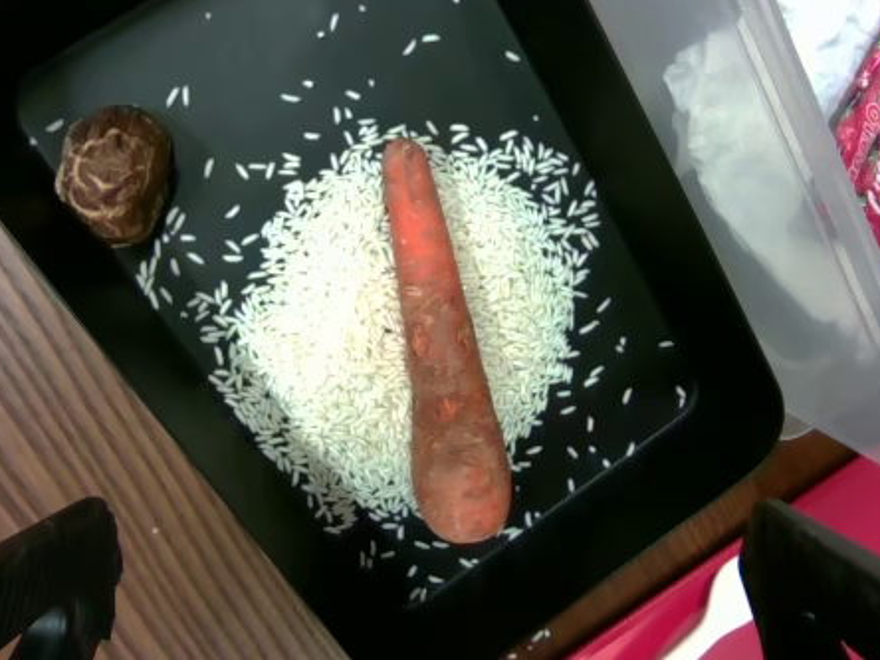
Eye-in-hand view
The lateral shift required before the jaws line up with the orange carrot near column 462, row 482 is 0.4 inches right.
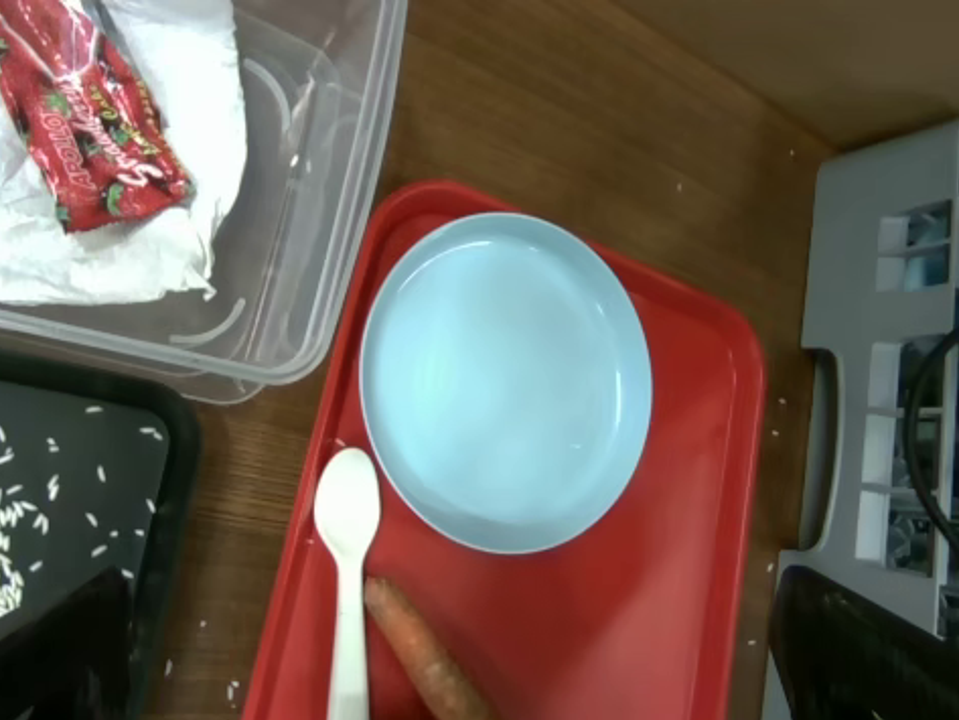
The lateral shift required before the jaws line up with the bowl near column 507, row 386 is 1.1 inches right.
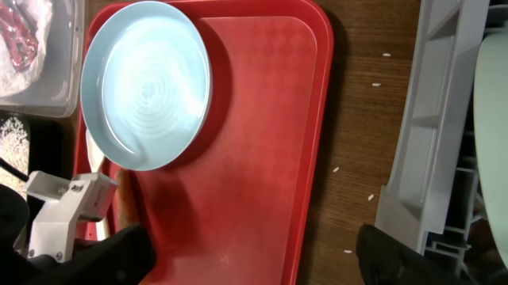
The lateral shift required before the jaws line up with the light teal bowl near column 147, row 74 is 4.9 inches left.
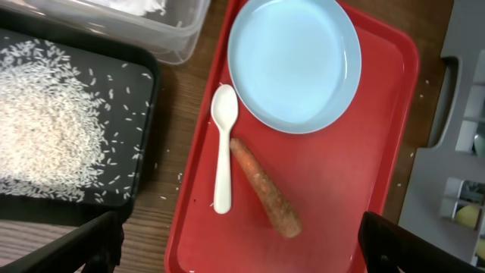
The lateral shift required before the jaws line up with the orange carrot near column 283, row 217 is 2.0 inches right.
